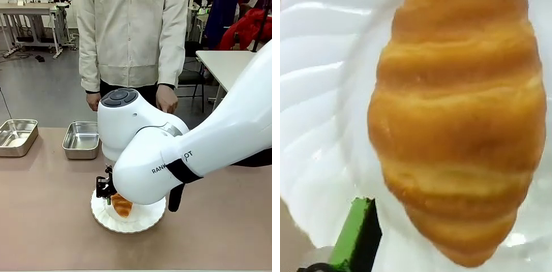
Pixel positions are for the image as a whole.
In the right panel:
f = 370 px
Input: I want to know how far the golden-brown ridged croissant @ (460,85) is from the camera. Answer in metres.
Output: 0.123 metres.
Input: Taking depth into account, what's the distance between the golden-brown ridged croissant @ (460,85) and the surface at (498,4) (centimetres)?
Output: 3.2 centimetres.
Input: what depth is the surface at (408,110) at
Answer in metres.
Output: 0.129 metres.
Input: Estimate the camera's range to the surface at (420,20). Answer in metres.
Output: 0.130 metres.
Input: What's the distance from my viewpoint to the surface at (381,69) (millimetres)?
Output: 140 millimetres.
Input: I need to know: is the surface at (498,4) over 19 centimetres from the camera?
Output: No.
